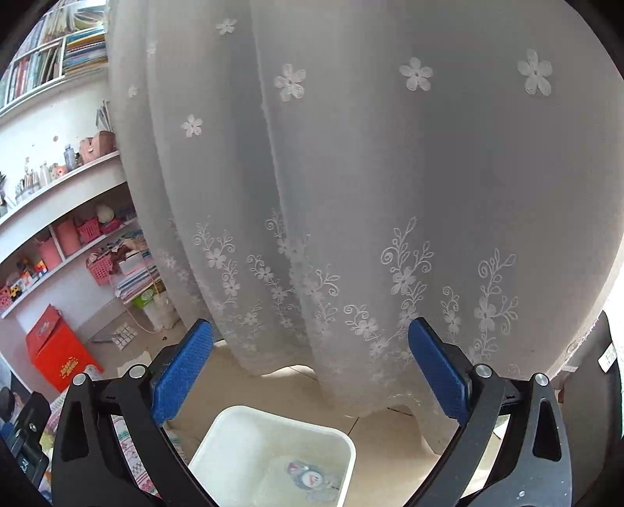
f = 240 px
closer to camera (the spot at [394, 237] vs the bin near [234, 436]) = the spot at [394, 237]
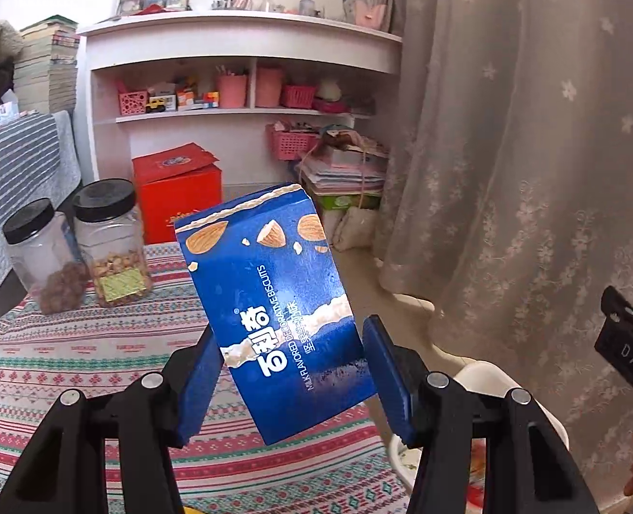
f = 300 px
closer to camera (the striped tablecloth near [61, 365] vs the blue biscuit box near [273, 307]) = the blue biscuit box
